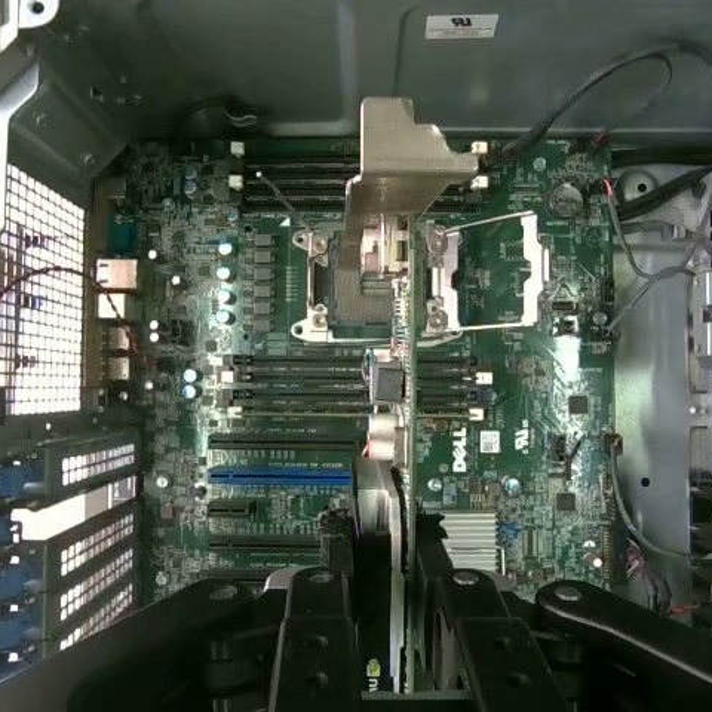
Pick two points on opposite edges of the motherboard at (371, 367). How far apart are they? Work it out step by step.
True size ≈ 28.4 cm
Opposite edges: (142, 369), (612, 365)
Size in the image = √((612 - 142)² + (369 - 365)²) = 470 px
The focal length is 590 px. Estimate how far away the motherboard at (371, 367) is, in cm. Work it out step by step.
Depth = focal length · true size / size in the image = 590 · 28.4 / 470 = 35.7 cm
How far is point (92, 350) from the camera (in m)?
0.331
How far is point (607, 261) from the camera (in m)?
0.352
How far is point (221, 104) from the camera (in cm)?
32.4
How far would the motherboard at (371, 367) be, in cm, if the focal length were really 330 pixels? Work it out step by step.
Depth = focal length · true size / size in the image = 330 · 28.4 / 470 = 19.9 cm
